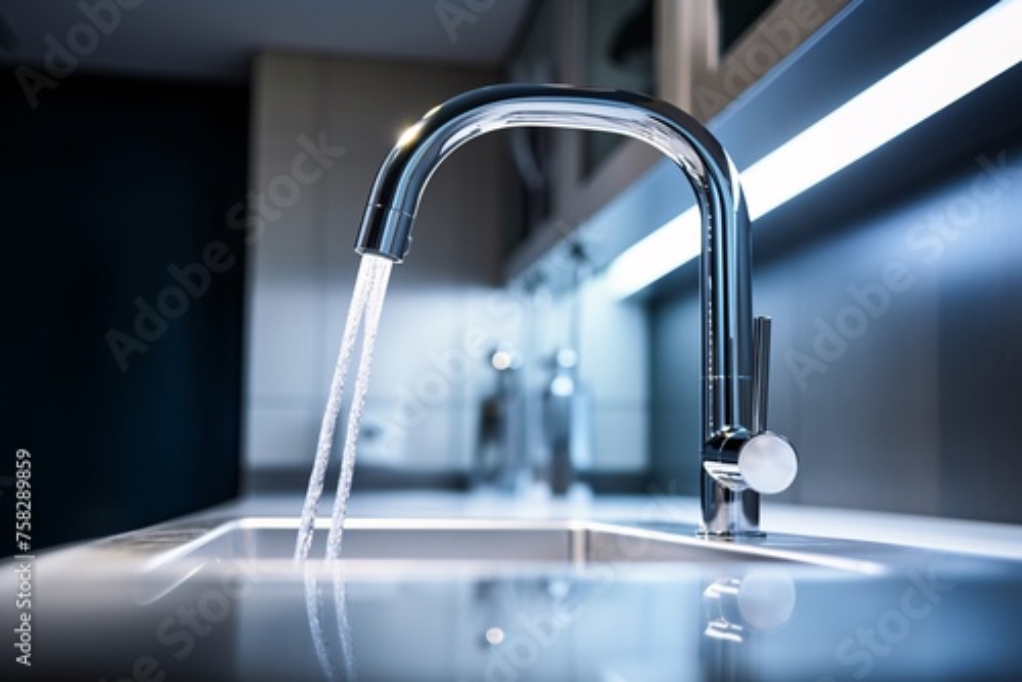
Tell me the width of the chrome faucet seen at x=720, y=262 in the real world. Reply in plain English.
My estimate is 0.210 m.
Give me a length estimate for the faucet handle lever seen at x=757, y=442. Reply in plain English.
It's about 0.093 m long.
What is the real-world size of the chrome faucet seen at x=720, y=262 at its longest? Reply in plain English.
About 0.295 m, I think.
distance from camera to the faucet handle lever seen at x=757, y=442? Reply in plain English.
Looks like 0.917 m.
